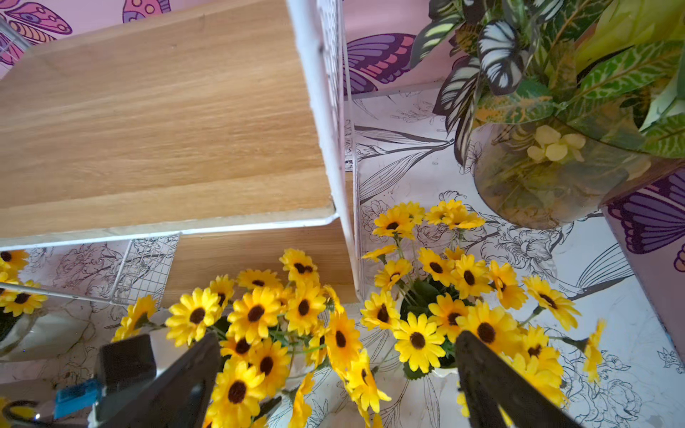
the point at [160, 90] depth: 15.3 centimeters.
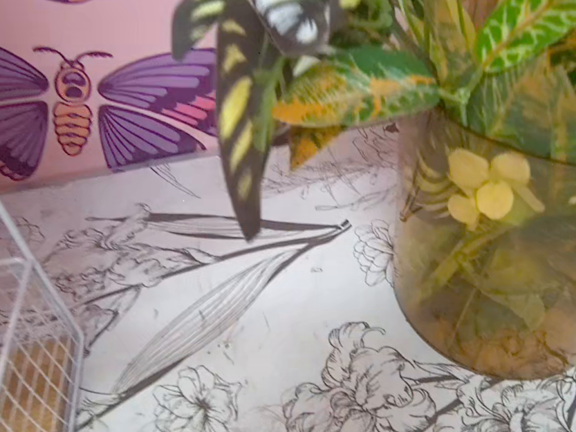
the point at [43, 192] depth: 44.7 centimeters.
